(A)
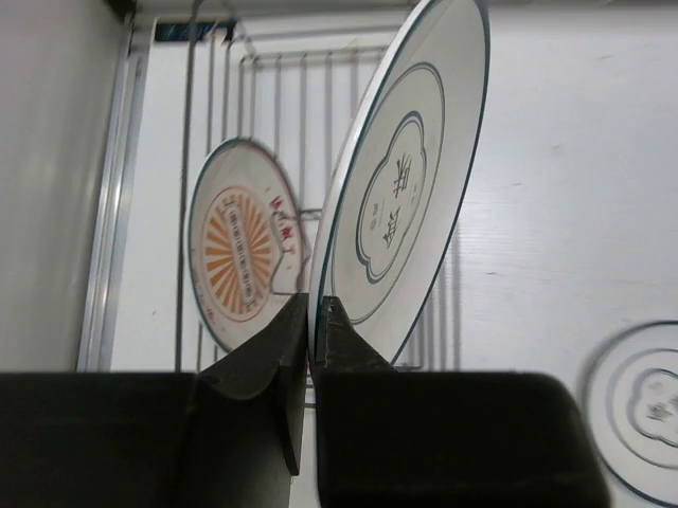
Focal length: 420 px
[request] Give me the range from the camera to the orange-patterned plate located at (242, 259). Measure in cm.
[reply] approximately 38.3cm
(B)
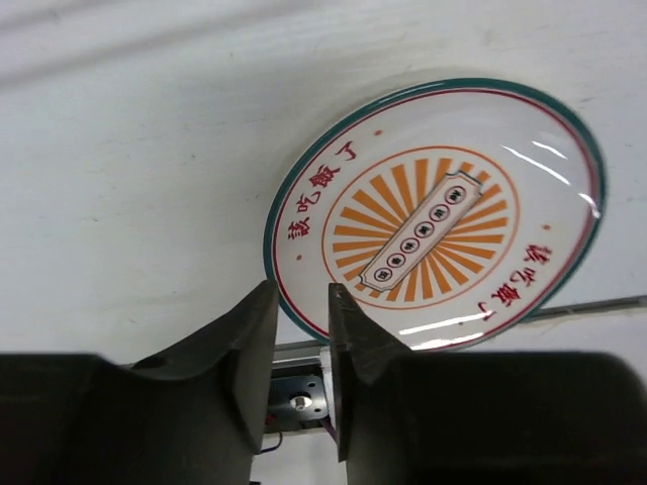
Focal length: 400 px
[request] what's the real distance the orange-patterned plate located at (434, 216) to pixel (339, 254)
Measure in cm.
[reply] approximately 6.5cm
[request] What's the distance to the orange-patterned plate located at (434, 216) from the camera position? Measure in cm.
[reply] approximately 24.9cm
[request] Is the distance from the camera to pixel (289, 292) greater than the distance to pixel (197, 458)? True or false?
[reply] true
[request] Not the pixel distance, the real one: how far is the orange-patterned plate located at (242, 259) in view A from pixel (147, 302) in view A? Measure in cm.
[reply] approximately 19.0cm
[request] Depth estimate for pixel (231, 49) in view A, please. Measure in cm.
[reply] approximately 52.2cm
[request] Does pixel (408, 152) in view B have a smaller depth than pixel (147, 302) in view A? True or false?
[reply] true
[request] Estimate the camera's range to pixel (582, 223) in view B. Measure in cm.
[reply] approximately 25.8cm
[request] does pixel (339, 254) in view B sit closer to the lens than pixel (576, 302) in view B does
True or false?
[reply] true
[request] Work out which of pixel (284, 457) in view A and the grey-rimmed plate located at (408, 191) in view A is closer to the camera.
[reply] pixel (284, 457) in view A
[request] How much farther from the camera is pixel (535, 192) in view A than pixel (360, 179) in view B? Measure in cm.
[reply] 22.8cm
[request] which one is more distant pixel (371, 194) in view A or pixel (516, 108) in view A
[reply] pixel (516, 108) in view A
